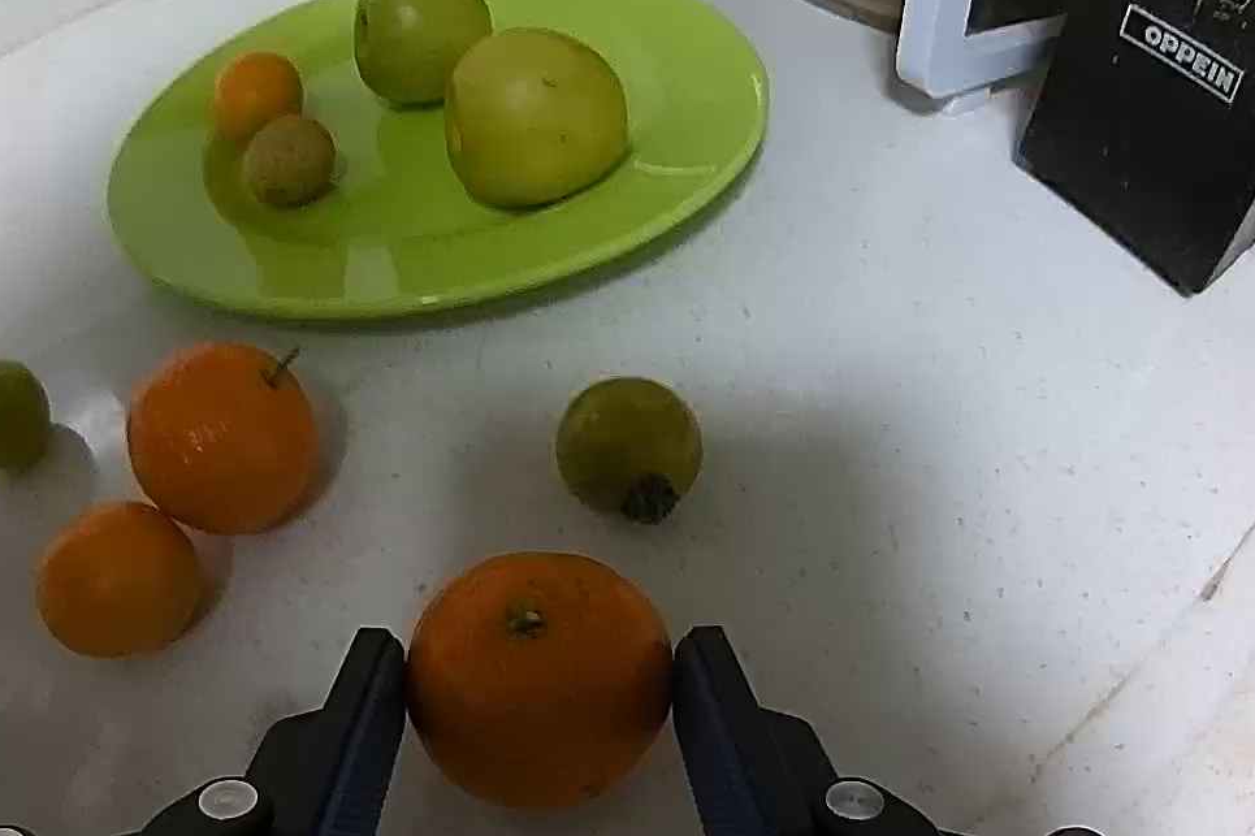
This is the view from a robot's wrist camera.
Input: Looking at the yellow-green fruit at [631, 437], how wide is it? In centimetres, please.
Output: about 2.9 cm
Input: Depth of the green apple at [537, 115] from the viewer? In centimetres, please.
Output: about 18.9 cm
Input: The lime green plate at [399, 238] is how far from the orange at [537, 684]? In centimetres, please.
Output: about 14.7 cm
